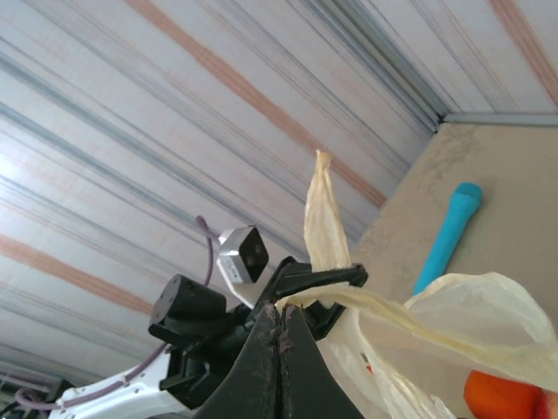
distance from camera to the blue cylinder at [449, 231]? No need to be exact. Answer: It's 59 centimeters away.
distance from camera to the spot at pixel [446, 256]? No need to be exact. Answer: It's 58 centimeters away.
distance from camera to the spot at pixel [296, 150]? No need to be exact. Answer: It's 79 centimeters away.
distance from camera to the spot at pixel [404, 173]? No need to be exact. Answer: It's 89 centimeters away.
